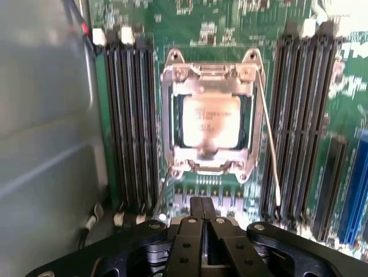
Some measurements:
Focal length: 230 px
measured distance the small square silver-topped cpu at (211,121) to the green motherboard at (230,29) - 6.6 centimeters
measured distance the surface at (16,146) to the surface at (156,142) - 9.8 centimeters
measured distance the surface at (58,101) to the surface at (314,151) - 18.6 centimeters
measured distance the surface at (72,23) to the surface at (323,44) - 16.5 centimeters
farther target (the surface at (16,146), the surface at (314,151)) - The surface at (314,151)
